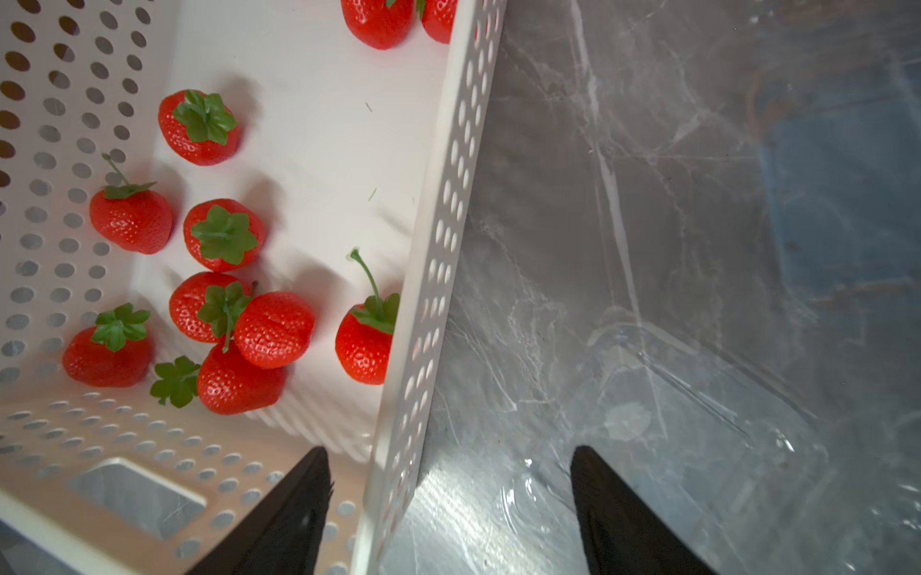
vertical error from the gripper axis to the white basket at 360,120, wrist view - Up by 82 millimeters.
left/right shift for the strawberry at 129,212 - Left by 207 millimeters.
the white basket at 360,120 left or right of hand - Left.
distance camera to the strawberry at 129,212 - 205 millimeters.
the white basket at 360,120 forward distance from tips along the gripper's axis - 156 millimeters.
up-down alignment to the strawberry at 129,212, tool frame - Up by 33 millimeters.
